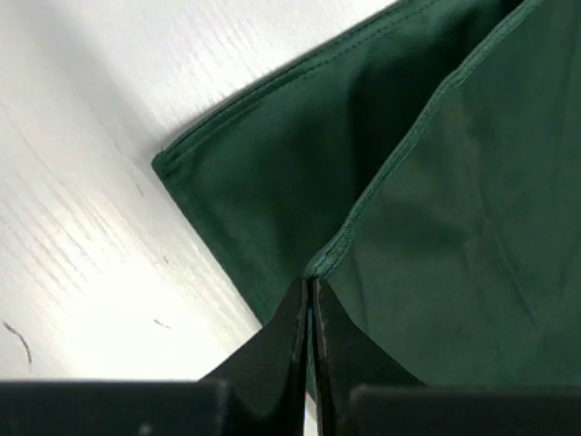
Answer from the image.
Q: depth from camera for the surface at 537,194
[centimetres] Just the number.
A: 26.4
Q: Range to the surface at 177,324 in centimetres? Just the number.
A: 23.1
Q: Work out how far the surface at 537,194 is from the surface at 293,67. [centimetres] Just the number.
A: 14.2
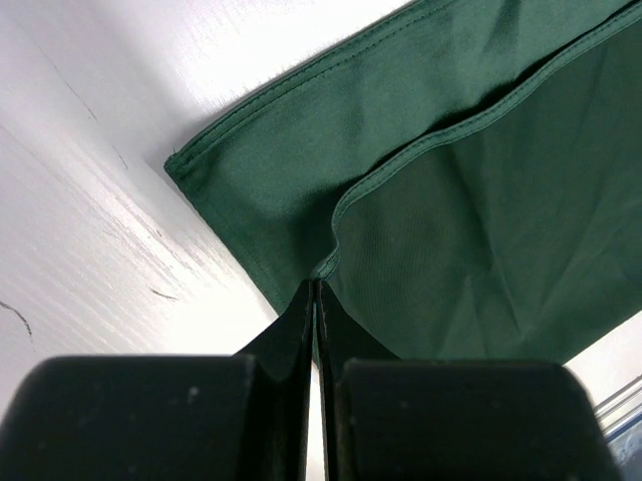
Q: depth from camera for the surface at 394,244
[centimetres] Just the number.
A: 20.5
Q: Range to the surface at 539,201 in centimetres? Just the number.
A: 22.5
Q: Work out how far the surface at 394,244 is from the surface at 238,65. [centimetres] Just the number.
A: 11.4
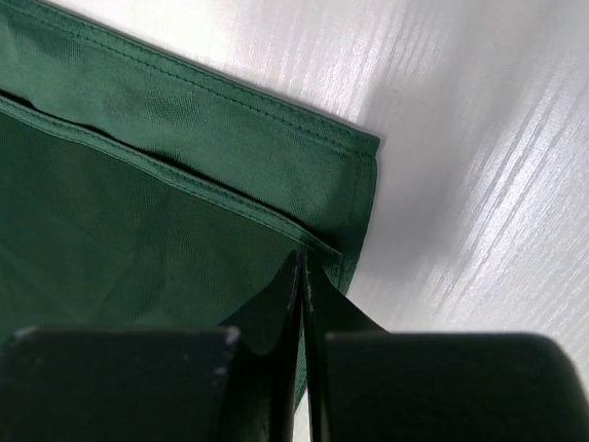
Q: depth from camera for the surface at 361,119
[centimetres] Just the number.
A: 12.8
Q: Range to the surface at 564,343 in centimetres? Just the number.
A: 13.7
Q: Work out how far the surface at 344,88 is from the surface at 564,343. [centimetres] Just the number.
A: 11.6
